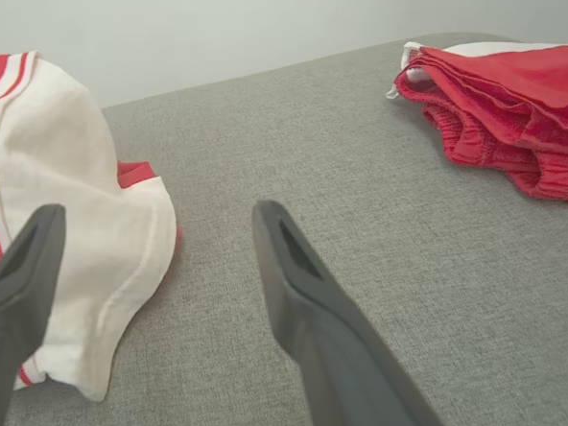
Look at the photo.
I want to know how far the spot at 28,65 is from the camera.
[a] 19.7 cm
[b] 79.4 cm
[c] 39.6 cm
[a]
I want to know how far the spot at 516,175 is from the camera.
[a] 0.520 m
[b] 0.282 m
[b]
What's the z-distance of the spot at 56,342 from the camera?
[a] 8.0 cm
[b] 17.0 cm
[b]
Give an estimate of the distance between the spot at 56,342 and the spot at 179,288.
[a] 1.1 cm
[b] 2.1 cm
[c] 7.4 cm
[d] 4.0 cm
[c]
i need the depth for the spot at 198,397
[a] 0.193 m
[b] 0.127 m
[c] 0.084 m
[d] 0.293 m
[a]
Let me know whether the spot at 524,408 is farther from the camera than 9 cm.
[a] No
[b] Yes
[b]
